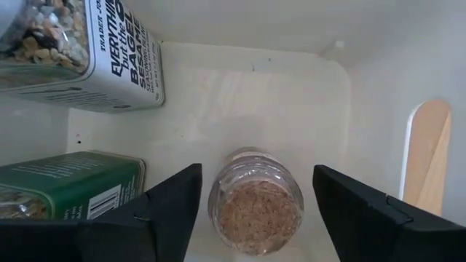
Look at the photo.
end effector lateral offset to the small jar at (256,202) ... left by 0.002 meters
